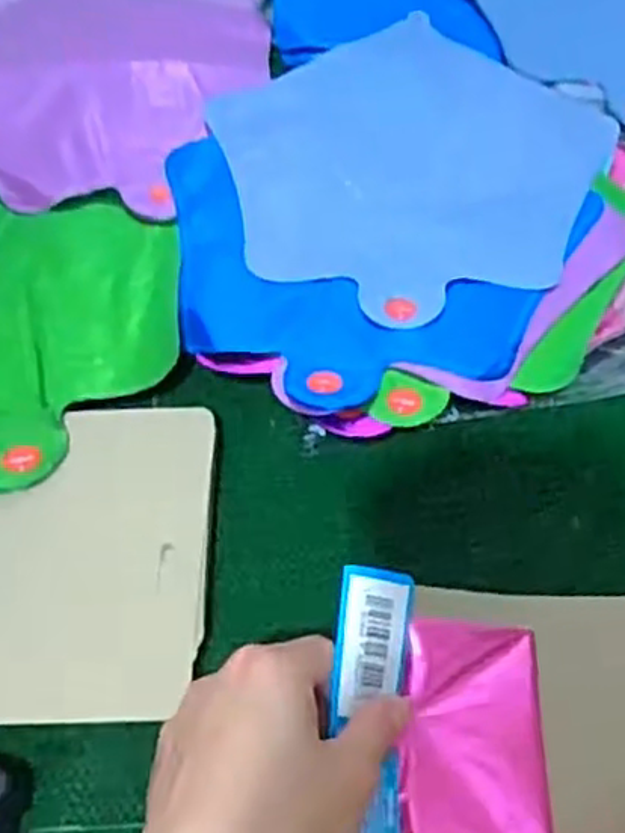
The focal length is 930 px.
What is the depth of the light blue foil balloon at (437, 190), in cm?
53.6
